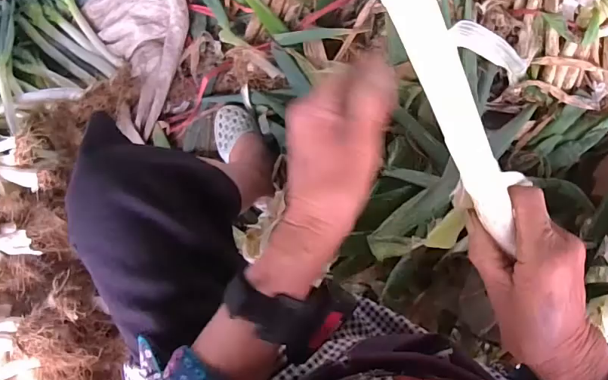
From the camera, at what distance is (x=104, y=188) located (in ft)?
1.34

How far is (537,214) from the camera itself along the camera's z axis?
0.832 feet

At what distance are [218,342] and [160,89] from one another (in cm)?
72.4

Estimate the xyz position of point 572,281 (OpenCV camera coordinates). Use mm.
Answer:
(165, 52, 248)

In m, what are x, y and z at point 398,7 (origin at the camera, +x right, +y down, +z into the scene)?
(0.046, -0.097, 0.227)

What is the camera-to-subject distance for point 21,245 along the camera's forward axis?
0.60 metres

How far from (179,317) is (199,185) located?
0.13 metres

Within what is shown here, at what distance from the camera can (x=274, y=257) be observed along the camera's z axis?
307 mm

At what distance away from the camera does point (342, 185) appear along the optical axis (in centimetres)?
30.3

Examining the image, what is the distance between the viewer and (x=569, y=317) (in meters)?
0.25

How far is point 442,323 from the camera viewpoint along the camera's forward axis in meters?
0.57

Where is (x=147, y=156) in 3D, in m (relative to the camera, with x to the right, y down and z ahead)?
(-0.151, -0.036, 0.431)

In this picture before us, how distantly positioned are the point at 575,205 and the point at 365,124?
49.1cm

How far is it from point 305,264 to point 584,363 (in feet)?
0.67

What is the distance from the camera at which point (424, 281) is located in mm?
575

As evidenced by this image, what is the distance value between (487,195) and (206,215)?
285mm

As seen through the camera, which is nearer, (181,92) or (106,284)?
(106,284)

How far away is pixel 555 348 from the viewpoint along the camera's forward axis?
253mm

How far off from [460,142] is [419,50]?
0.190ft
